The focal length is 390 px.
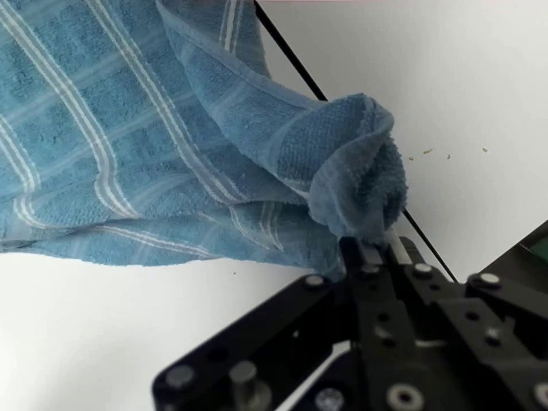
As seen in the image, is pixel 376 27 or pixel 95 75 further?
pixel 376 27

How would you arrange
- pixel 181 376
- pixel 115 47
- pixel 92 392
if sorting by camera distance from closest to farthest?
pixel 181 376 < pixel 115 47 < pixel 92 392

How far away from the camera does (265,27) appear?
323 mm

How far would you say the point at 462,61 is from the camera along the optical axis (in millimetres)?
366

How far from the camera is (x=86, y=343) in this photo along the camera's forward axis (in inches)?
16.56

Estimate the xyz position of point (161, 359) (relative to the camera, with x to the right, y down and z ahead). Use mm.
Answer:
(-126, 174, 450)

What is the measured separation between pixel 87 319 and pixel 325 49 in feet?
1.14

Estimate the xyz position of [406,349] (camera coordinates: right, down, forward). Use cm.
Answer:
(2.9, 3.1, 8.3)

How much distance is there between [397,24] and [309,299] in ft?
1.02

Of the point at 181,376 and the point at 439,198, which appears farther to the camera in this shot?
the point at 439,198

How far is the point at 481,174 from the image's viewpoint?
1.412 ft

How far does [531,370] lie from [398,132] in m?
0.34

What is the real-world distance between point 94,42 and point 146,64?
0.04 m

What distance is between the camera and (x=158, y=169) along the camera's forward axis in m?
0.32

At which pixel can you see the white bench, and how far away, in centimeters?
[514, 75], 38.4 centimeters

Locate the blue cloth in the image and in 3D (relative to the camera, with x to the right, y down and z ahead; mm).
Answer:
(120, 131), at (-120, -59, 317)

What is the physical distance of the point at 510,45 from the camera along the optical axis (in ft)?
1.21

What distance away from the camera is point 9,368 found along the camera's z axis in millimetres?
415

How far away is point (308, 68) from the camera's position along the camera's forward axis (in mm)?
341
